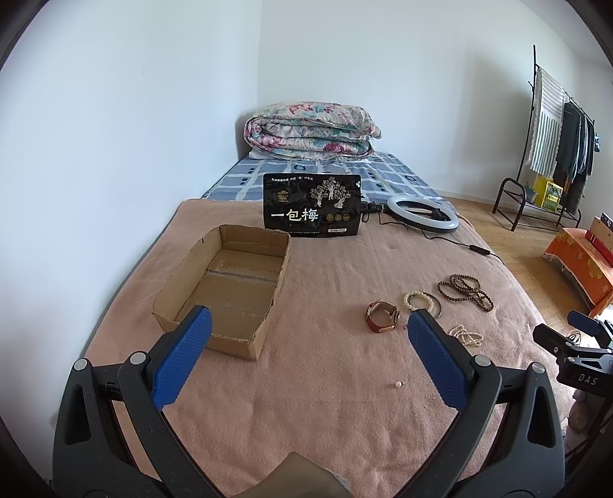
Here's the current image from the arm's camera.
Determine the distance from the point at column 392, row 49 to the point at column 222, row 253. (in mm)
1794 mm
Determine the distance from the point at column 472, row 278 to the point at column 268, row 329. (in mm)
467 mm
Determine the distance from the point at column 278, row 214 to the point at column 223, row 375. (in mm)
375 mm
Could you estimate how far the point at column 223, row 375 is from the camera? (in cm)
27.6 cm
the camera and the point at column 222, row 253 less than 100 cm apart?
Yes
